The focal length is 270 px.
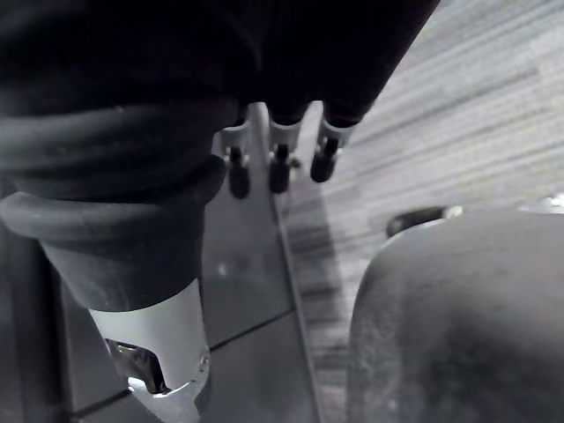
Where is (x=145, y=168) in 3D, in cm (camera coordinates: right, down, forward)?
(-2.5, -1.0, 5.3)

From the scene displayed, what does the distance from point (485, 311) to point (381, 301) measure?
46 mm

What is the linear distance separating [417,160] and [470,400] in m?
0.567

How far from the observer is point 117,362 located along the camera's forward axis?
0.264 ft

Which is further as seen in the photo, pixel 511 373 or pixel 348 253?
pixel 348 253

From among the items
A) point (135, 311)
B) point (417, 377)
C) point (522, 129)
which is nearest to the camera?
point (135, 311)

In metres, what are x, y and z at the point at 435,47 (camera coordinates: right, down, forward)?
(0.341, -0.361, 0.554)

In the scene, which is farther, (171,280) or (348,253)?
(348,253)

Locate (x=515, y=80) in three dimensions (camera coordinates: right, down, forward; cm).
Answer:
(43.8, -25.1, 47.2)

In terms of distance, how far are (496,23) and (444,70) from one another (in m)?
0.109

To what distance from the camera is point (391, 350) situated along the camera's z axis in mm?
125

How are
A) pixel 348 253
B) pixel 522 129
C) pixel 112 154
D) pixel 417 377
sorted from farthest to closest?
1. pixel 348 253
2. pixel 522 129
3. pixel 417 377
4. pixel 112 154

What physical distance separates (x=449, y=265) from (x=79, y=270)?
151 mm

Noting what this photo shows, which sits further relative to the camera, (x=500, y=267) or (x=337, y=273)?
(x=337, y=273)

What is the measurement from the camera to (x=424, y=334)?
0.119 meters

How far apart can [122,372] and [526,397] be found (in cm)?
12.8

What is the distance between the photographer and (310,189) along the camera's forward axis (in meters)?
0.720

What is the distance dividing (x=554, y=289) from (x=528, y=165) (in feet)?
1.697

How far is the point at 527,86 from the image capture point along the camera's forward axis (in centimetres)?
46.1

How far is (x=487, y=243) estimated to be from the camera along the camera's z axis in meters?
0.133

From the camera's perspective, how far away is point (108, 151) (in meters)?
0.046

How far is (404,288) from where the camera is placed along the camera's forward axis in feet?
0.455

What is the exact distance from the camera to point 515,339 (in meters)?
0.095
